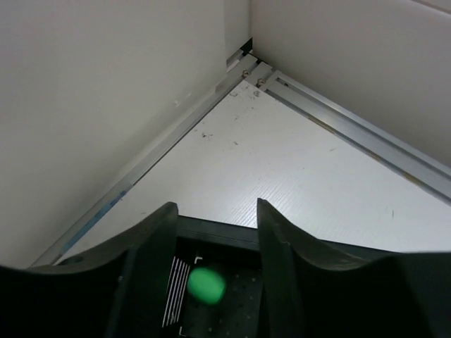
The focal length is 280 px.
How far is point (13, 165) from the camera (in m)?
0.241
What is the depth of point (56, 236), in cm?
33.9
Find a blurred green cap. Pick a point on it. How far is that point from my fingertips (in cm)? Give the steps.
Where the fingertips would meet: at (217, 207), depth ≈ 14.9 cm
Blurred green cap: at (206, 285), depth ≈ 26.9 cm
Forward = object depth - fingertip depth = 26.9 - 14.9 = 12.0 cm
Right of the fingertips ≈ -1.4 cm
Down from the fingertips ≈ 9.2 cm
Straight-line distance = √(forward² + right² + down²) = √(12.0² + (-1.4)² + 9.2²) = 15.2 cm
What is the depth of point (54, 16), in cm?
19.7
